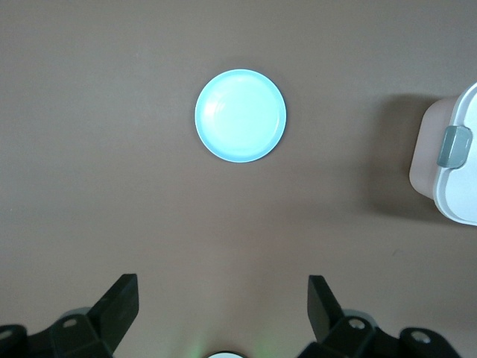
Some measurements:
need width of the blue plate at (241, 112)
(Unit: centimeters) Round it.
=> 18
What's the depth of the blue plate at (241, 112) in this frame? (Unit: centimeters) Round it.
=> 59
